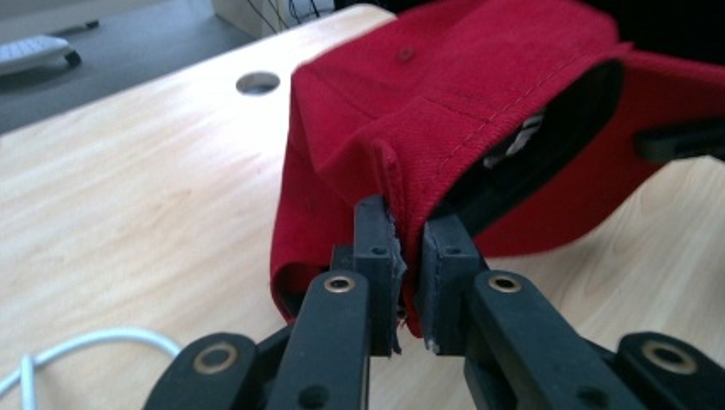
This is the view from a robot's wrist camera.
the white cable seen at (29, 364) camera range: 21.5 centimeters
